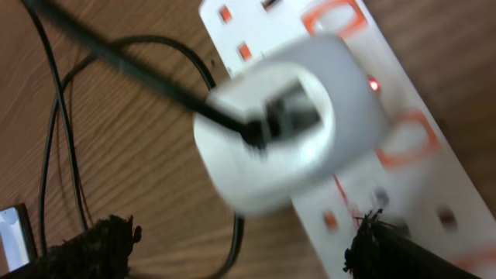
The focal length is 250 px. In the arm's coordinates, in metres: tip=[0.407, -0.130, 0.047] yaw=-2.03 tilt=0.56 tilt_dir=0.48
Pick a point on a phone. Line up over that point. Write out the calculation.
Phone: pixel (16, 233)
Going straight down, the gripper lands at: (290, 190)
Gap right in the image ≈ -0.349 m
Gap up in the image ≈ -0.110 m
Image right, in the arm's axes = (cos(yaw), sin(yaw)) = (cos(-2.03), sin(-2.03)) = (-0.443, -0.896)
Image up, in the arm's axes = (-sin(yaw), cos(yaw)) = (0.896, -0.443)
Move = gap right × image right + gap up × image up = -0.349 × (-0.443, -0.896) + (-0.110) × (0.896, -0.443) = (0.056, 0.361) m
New position = tip + move = (0.407, -0.130) + (0.056, 0.361) = (0.463, 0.231) m
Length of the move = √(0.056² + 0.361²) = 0.365 m
Lined up to begin with (within 0.02 m)? 0.365 ≥ 0.02, so no
